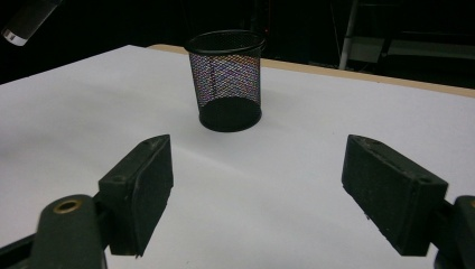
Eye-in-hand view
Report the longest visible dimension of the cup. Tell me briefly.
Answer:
My estimate is 0.127 m.
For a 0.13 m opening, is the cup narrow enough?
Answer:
yep
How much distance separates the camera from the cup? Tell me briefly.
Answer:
Its depth is about 0.270 m.
